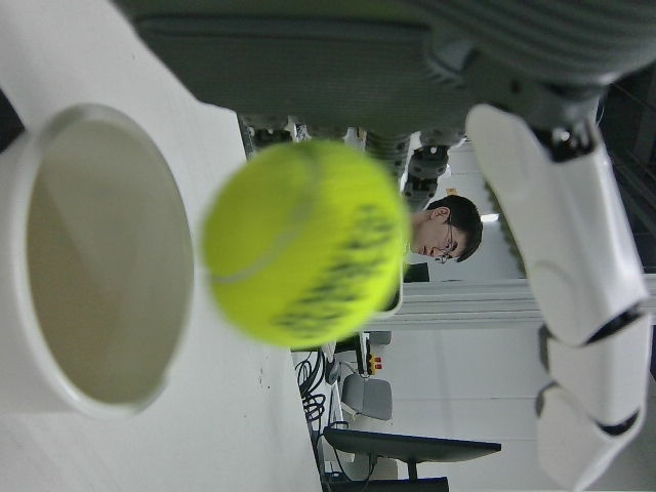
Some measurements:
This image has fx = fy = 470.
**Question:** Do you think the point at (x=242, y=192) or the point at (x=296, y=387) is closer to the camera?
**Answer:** point at (x=242, y=192)

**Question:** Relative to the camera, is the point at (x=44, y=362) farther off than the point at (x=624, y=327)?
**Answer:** yep

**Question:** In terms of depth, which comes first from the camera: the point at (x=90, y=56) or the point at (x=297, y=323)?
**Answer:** point at (x=297, y=323)

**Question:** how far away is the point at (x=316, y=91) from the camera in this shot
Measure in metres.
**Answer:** 0.092

